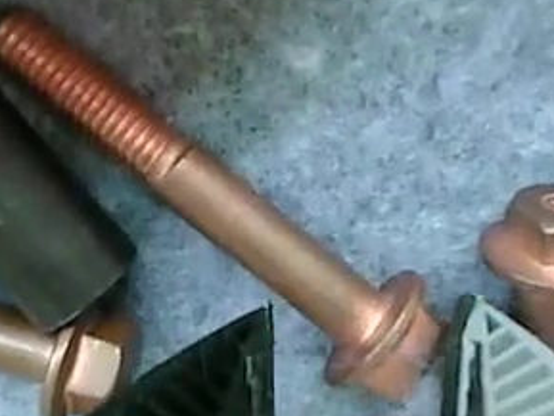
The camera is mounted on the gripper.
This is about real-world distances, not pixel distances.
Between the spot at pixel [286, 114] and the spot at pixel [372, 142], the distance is 12 mm.
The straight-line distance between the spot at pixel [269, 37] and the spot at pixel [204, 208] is 23 mm.
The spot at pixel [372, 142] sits 112 mm from the camera.
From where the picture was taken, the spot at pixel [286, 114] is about 111 mm away.
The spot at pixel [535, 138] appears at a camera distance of 112 mm.
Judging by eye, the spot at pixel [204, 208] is 111 mm from the camera.
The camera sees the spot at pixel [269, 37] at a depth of 107 mm.
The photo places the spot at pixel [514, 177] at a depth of 115 mm.
